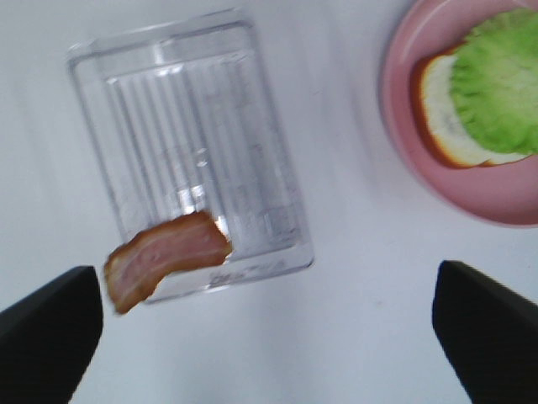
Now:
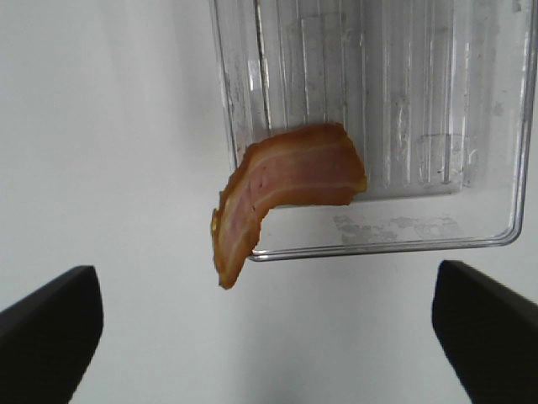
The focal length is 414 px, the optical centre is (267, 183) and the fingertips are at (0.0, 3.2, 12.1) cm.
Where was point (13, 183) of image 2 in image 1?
out of view
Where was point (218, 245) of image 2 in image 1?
[109, 285]
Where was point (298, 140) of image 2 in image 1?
[179, 225]
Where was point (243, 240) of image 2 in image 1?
[136, 289]
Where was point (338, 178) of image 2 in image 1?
[211, 246]
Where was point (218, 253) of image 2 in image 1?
[110, 291]
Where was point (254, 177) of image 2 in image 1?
[146, 251]
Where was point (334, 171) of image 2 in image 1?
[207, 242]
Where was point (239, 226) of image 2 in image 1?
[132, 280]
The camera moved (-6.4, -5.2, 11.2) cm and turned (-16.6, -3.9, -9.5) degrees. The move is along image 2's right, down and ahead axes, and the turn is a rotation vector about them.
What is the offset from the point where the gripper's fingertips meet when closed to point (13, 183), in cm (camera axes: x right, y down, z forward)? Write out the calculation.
In image 1: out of view, so can't triangulate
Depth: about 25.6 cm
Right of the camera: about -15.5 cm
Down from the camera: about 0.0 cm
From the fingertips = (right, down, depth) - fingertips = (-15.5, 0.0, 25.6) - (0.0, 3.2, 12.1) = (-15.5, -3.2, 13.5) cm
Between the fingers? no
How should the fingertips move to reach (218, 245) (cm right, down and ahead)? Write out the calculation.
In image 1: (109, 285)
Lens distortion: small
Corrected for the turn = (109, 285) rotated by (16.6, 3.9, 9.5) degrees = (139, 139)
Disparity in y = 139 - 245 = -106 px
Pixels from centre = 139 - 183 = -44 px
Depth = (focal length * move down - pixels from centre * move ahead) / disparity = (414 * (-5.2) - (-44) * 11.2) / (-106) = (-2152.8 - (-492.8)) / (-106) = -1660 / (-106) = 15.7 cm
Right of the camera = (x - centre x) * depth / focal length = (218 - 267) * 15.7 / 414 = -1.9 cm
Down from the camera = (y - centre y) * depth / focal length = (245 - 183) * 15.7 / 414 = 2.4 cm
From the fingertips = (right, down, depth) - fingertips = (-1.9, 2.4, 15.7) - (0.0, 3.2, 12.1) = (-1.9, -0.8, 3.6) cm
Between the fingers? no
